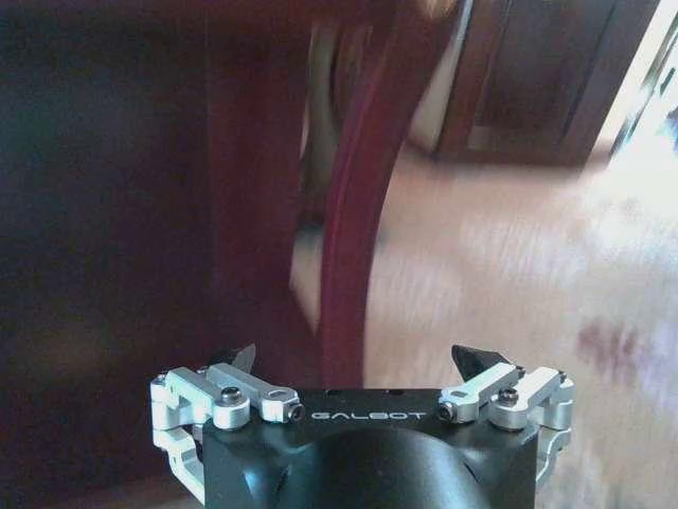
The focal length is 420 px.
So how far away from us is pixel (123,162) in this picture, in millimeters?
Somewhere near 682 millimeters.
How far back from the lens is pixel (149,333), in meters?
Somewhere near 0.771 meters.
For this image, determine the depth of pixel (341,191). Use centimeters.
That's 49.7 centimeters.
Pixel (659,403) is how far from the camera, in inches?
The depth is 35.8 inches.
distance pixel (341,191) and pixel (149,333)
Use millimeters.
499 millimeters
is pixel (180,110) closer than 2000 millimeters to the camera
Yes.
